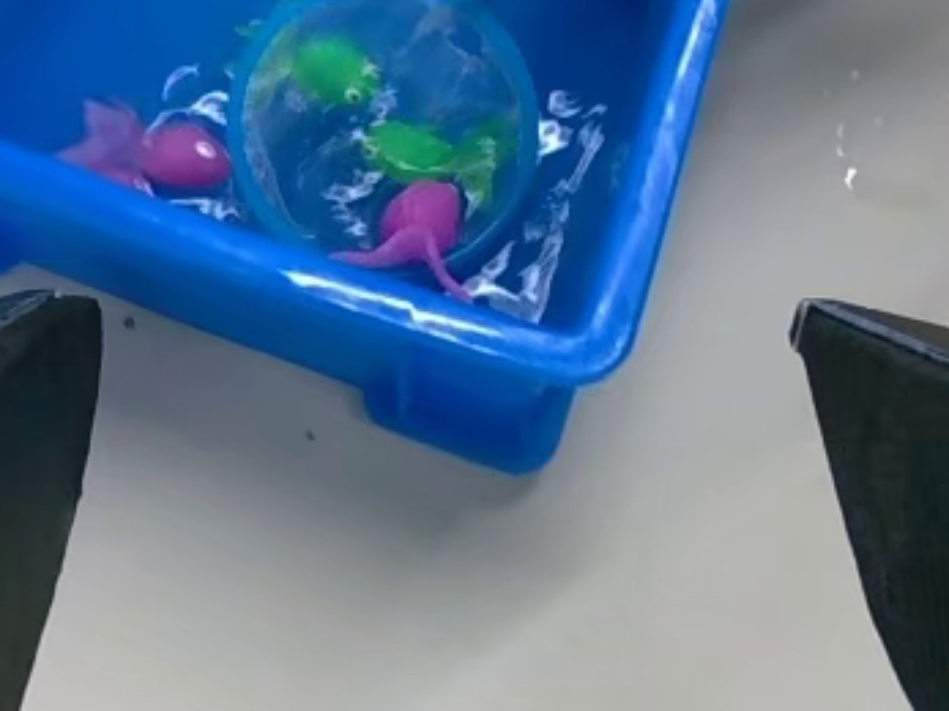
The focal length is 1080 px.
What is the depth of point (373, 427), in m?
0.248
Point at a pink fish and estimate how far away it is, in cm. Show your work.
Location: (419, 222)
Edge pixels: (406, 263), (433, 182)
Apparent span = √((433 − 406)² + (263 − 182)²) = 85 px
Physical span ≈ 1.9 cm
Depth = focal length × physical span ÷ apparent span = 1080 × 1.9 ÷ 85 = 24.1 cm
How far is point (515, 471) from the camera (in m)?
0.237
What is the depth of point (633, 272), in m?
0.190
